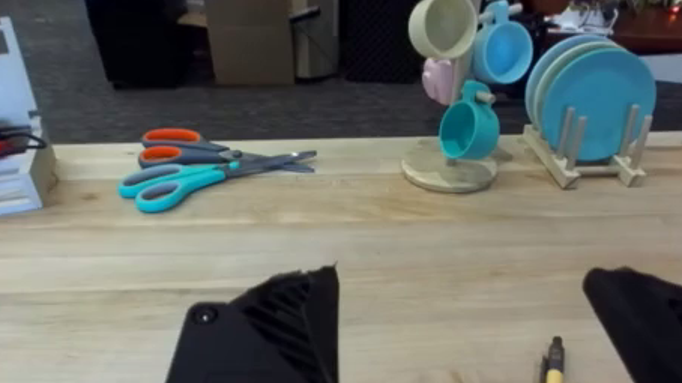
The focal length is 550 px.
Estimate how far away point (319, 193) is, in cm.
56.6
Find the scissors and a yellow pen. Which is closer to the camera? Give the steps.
Scissors: pixel (158, 186), depth ≈ 56.0 cm
Yellow pen: pixel (556, 352), depth ≈ 37.5 cm
Compare the depths: 37.5 < 56.0
Closer to the camera: yellow pen
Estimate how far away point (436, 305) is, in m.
0.43
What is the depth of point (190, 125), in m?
2.78
